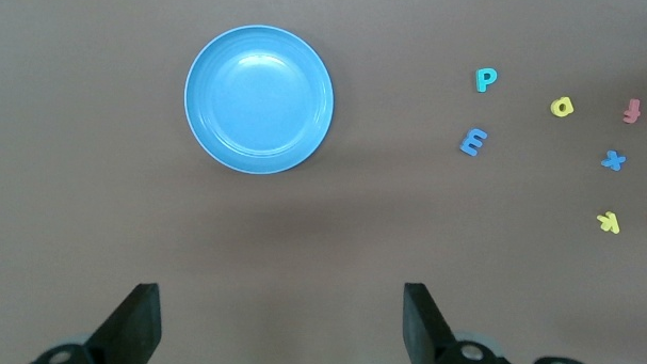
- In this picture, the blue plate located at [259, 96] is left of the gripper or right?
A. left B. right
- A
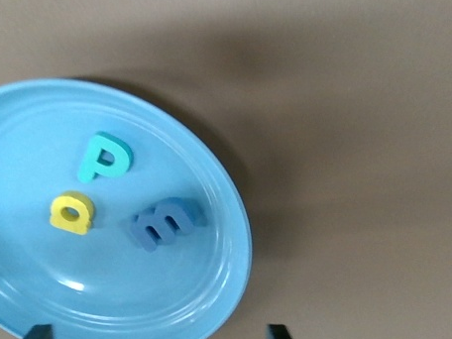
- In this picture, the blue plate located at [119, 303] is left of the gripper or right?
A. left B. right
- A
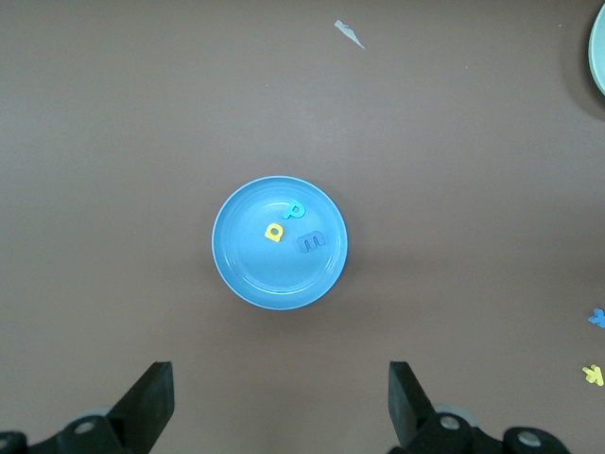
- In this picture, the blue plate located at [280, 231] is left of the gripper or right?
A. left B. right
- A
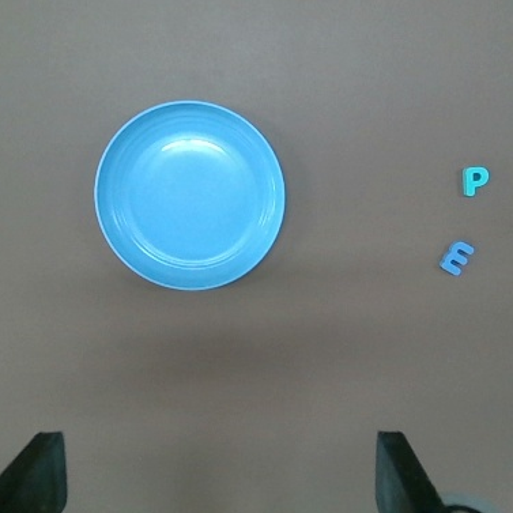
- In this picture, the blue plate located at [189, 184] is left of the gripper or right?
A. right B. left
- B
